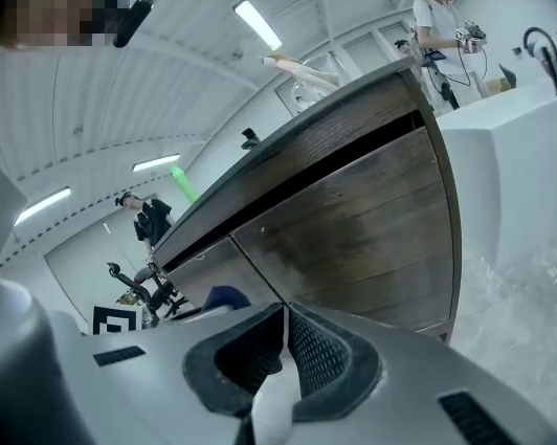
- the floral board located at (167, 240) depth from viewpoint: Floral board not visible
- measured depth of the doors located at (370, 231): 0.224 metres
